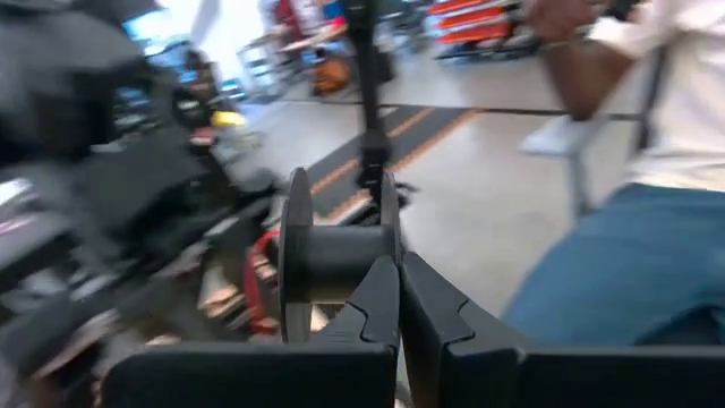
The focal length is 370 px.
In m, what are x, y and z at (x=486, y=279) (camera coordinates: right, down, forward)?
(0.486, 0.288, 1.471)

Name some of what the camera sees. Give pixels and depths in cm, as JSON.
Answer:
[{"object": "dark spool", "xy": [334, 255], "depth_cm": 11.8}]

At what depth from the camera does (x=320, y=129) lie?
397.1 centimetres

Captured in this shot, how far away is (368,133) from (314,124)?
3747 mm

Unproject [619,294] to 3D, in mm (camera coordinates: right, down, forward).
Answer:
(397, 135, 569)

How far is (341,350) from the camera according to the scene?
0.114 feet

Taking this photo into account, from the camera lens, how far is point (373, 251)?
119 mm

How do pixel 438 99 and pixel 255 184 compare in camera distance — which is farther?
pixel 438 99

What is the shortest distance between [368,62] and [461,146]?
200.6 centimetres

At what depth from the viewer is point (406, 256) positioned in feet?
0.34

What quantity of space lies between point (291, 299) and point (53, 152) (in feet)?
0.62

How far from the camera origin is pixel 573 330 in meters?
0.57

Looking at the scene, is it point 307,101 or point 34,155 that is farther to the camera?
point 307,101

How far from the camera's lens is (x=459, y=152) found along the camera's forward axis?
2.39 metres

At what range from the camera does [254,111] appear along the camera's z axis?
16.348ft

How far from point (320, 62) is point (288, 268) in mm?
5125

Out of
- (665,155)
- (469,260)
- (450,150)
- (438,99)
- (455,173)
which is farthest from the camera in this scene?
(438,99)

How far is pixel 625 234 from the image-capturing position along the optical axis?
1.965 feet
